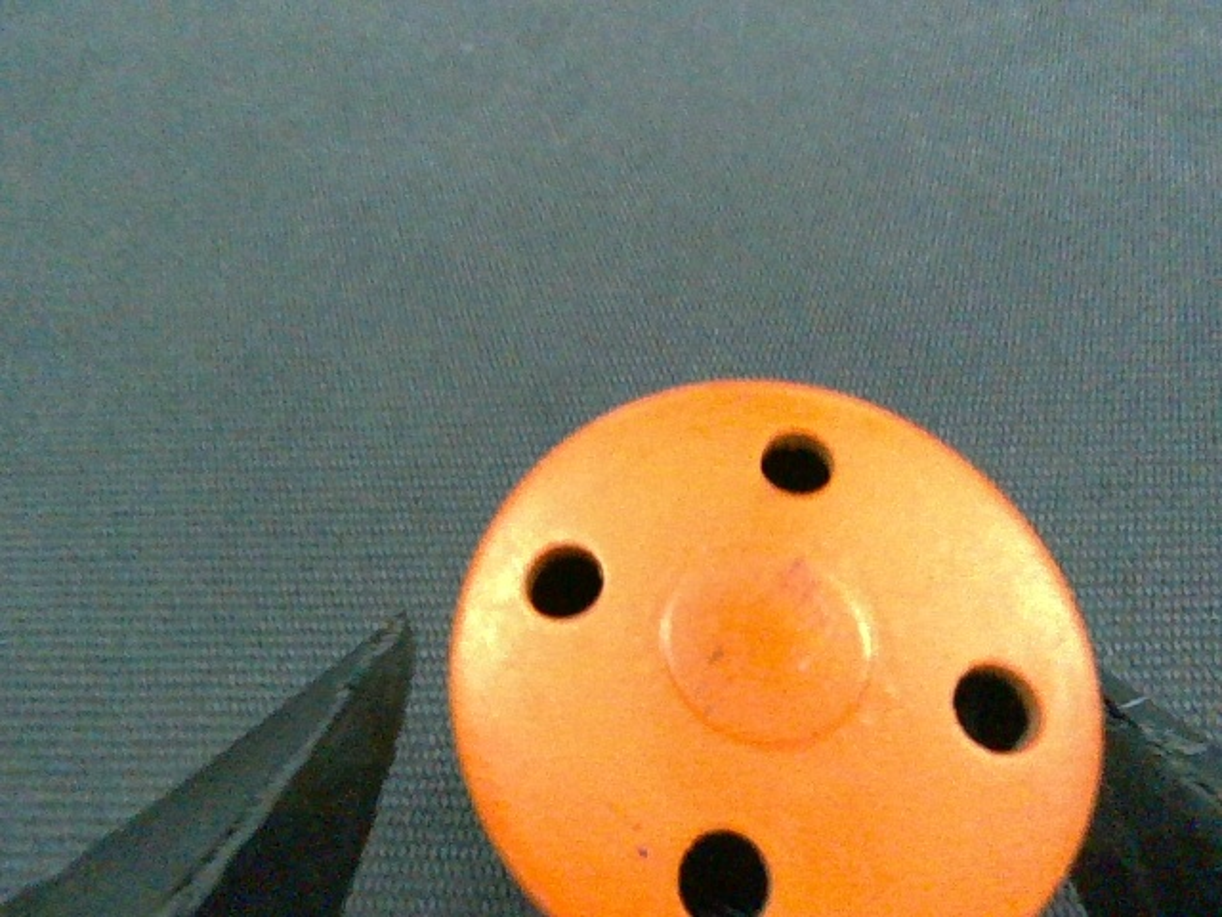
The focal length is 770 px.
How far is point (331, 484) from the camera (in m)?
0.153
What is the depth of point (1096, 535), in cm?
14.0
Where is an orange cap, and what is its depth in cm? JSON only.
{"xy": [774, 660], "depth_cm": 6.9}
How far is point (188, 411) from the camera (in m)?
0.165
